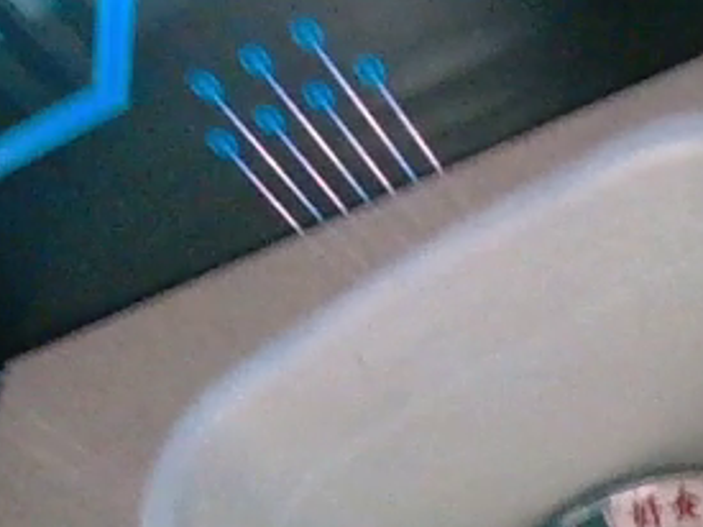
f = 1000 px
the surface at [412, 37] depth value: 23.0 inches.
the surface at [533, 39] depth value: 22.8 inches.
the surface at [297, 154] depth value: 25.7 inches.
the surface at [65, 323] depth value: 30.9 inches.
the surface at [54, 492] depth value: 26.4 inches.
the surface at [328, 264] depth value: 25.8 inches.
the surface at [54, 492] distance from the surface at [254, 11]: 13.2 inches.
